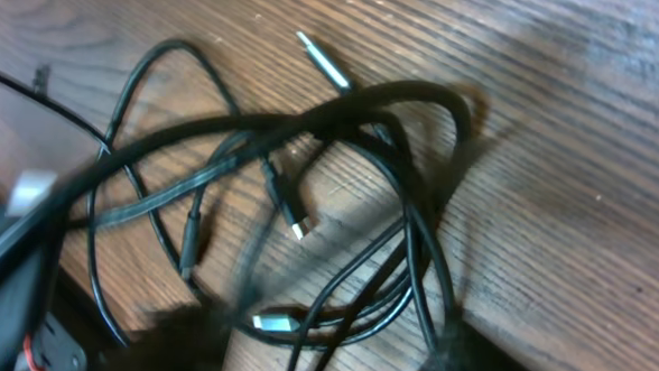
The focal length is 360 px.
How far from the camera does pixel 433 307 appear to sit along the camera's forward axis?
147mm

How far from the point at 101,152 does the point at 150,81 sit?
0.07 meters

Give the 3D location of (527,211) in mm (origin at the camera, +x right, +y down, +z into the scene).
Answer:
(67, 9, 123)

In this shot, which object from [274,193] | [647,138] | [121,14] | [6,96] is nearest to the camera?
[647,138]

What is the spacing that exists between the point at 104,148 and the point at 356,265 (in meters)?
0.18

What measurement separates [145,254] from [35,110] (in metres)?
0.14

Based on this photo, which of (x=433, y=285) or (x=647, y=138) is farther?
(x=433, y=285)

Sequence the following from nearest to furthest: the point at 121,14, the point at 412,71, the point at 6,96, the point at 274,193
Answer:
the point at 412,71 < the point at 274,193 < the point at 121,14 < the point at 6,96

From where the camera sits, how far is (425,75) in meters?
0.13

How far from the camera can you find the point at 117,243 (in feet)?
0.82

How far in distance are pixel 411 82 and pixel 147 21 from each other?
0.479 feet

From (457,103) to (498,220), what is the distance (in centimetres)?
4.3

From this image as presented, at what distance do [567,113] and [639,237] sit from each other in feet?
0.14

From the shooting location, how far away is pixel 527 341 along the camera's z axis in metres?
0.13

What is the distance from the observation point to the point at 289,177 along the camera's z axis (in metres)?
0.17

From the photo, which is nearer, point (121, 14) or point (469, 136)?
point (469, 136)

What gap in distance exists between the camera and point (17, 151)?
0.958 feet

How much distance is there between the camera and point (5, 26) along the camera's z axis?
0.26 meters

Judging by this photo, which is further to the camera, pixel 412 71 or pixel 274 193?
pixel 274 193

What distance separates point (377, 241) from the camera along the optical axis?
152 mm

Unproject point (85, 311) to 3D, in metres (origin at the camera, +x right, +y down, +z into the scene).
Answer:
(-0.187, 0.097, 0.273)

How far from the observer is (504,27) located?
114mm

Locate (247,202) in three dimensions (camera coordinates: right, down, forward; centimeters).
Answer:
(-4.2, 0.8, 18.3)
